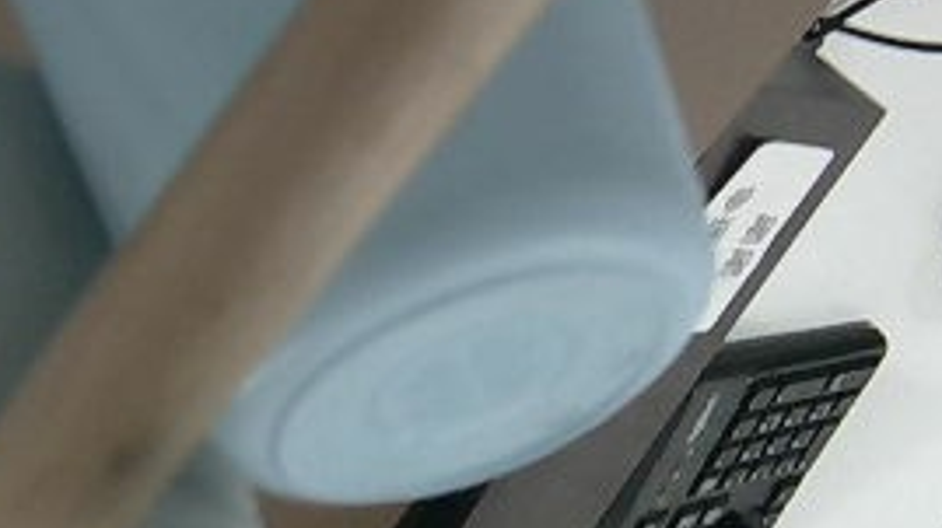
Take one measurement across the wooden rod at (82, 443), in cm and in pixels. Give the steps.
True size ≈ 1.2 cm
Opposite edges: (20, 394), (152, 497)
Size in the image = √((152 − 20)² + (497 − 394)²) = 167 px
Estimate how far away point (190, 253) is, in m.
0.112
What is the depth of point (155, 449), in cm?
11.8
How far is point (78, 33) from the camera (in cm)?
17.0
